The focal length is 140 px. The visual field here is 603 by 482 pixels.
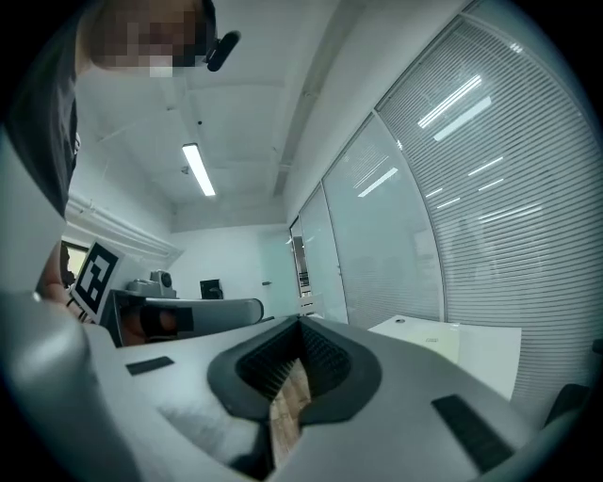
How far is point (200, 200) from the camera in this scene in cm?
301.0

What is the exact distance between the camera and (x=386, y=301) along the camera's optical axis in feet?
3.28

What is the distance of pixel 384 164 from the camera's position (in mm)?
906

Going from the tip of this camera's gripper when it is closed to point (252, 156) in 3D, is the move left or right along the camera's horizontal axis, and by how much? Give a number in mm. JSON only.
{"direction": "left", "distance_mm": 909}

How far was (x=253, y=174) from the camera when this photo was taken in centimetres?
283.7

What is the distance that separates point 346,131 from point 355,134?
6.08 inches

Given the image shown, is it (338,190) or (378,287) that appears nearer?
(378,287)

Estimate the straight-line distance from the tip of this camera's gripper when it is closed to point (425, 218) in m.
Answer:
0.96

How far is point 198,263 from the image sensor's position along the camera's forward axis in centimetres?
271.1

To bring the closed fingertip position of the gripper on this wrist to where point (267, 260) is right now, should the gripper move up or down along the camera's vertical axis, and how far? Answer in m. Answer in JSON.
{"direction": "down", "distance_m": 0.385}

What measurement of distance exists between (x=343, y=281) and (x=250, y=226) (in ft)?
8.50

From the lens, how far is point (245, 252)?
10.222 ft

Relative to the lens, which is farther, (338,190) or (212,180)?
(212,180)

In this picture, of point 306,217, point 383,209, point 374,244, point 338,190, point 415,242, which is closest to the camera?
point 415,242

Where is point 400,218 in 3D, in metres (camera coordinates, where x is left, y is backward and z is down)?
(-0.686, -0.855, -0.156)

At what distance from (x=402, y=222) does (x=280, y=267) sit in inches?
110.64

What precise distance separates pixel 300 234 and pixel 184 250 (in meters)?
2.67

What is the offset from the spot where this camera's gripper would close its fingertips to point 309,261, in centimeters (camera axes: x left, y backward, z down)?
(-15.1, -236.2, 29.4)

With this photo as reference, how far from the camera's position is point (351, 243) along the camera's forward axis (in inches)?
54.56

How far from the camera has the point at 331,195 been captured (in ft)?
5.44

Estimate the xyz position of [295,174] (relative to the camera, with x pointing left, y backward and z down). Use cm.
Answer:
(11.9, -270.0, -135.0)

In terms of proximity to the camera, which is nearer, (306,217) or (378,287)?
(378,287)

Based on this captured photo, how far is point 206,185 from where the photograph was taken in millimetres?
1961

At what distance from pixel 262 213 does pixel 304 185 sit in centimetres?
160.2

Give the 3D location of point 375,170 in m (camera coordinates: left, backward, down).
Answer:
(-0.598, -1.001, -0.571)

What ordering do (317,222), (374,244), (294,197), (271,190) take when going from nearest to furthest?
(374,244), (317,222), (294,197), (271,190)

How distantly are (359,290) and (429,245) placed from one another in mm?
804
